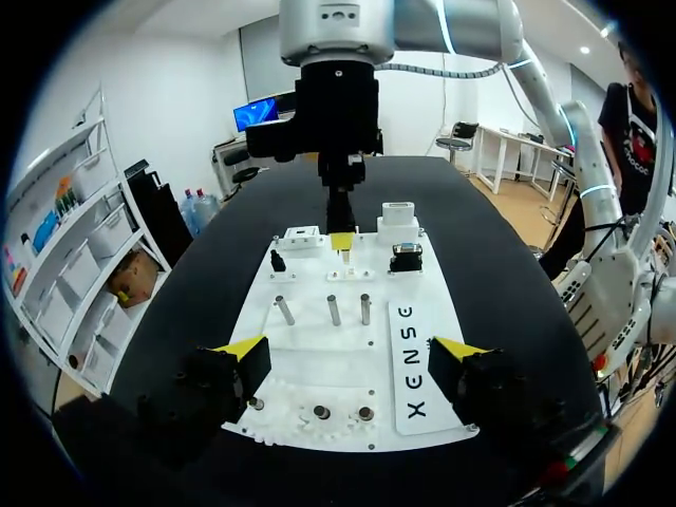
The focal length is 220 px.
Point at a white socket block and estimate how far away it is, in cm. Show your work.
Pixel: (397, 213)
Opposite edges: (383, 214), (414, 214)
Apparent span = 414 - 383 = 31 px
Physical span ≈ 4.3 cm
Depth = focal length * physical span / apparent span = 220 * 4.3 / 31 = 30.5 cm
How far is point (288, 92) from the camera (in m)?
2.42
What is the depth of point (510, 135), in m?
1.62
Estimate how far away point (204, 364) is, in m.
0.06
